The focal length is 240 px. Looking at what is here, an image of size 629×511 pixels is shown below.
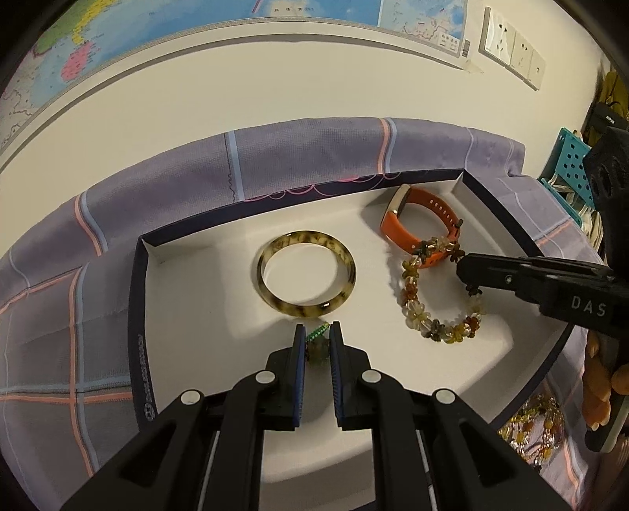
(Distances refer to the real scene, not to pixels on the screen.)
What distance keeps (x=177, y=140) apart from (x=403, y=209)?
220mm

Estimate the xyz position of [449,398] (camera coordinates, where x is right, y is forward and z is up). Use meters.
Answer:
(0.045, 0.063, -0.042)

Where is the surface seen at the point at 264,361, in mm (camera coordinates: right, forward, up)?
(-28, 123, -49)

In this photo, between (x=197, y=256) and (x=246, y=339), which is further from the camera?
(x=197, y=256)

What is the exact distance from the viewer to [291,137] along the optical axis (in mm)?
205

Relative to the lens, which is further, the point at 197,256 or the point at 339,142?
the point at 339,142

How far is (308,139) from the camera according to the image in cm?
21.1

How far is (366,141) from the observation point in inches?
9.02

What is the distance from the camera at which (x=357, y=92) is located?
202 millimetres

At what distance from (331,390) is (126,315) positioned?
14.5 cm

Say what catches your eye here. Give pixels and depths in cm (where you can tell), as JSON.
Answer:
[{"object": "purple checked cloth", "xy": [177, 189], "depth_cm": 18.9}, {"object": "amber beaded bracelet", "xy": [440, 328]}, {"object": "mottled yellow-brown bangle", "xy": [302, 311]}, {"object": "teal perforated basket", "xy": [570, 157]}, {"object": "shallow white box", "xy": [135, 295], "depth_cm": 11.4}, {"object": "orange watch", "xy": [393, 226], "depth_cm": 16.2}]

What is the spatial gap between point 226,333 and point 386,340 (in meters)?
0.094

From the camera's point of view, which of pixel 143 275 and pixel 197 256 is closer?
pixel 143 275

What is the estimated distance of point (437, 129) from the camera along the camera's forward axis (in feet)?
0.822

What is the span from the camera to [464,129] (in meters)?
0.267

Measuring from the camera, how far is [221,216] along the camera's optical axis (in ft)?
0.503

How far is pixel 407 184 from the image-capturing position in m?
0.180

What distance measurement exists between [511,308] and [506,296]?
0.039ft
